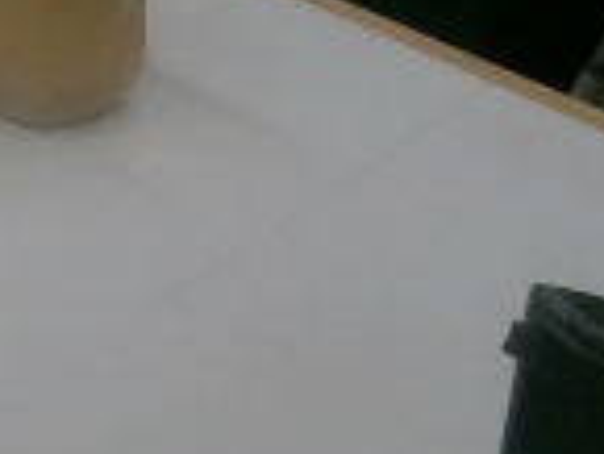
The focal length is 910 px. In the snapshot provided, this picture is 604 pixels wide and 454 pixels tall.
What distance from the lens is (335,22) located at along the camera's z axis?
19.19 inches

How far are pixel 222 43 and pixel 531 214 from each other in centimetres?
15.2

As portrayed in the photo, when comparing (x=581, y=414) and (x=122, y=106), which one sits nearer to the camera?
(x=581, y=414)

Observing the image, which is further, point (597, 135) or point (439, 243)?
point (597, 135)

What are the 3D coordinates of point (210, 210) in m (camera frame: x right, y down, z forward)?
(-0.029, -0.005, 0.285)

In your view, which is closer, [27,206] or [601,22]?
[27,206]

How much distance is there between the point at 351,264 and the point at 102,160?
0.09 metres

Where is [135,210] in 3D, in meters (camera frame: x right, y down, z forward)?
(-0.050, -0.005, 0.271)

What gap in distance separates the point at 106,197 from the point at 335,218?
7.8 centimetres

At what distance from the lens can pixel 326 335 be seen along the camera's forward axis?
24.9 cm

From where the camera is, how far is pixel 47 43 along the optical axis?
279mm

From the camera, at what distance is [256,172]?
1.038 feet

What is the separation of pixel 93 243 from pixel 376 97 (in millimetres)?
195

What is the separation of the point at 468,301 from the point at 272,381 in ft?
0.28

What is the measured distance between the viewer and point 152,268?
0.25 metres

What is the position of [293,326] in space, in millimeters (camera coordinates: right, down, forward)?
(-3, 27, 247)

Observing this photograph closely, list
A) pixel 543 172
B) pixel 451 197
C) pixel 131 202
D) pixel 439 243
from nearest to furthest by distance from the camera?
pixel 131 202
pixel 439 243
pixel 451 197
pixel 543 172

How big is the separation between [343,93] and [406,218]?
9.9cm

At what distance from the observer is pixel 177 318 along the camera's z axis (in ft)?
0.76

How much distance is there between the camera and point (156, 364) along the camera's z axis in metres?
0.21

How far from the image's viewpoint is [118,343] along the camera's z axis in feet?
0.71

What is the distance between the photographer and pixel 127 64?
0.31 m

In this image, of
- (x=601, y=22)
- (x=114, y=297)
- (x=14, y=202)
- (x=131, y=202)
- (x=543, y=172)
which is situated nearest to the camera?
(x=114, y=297)
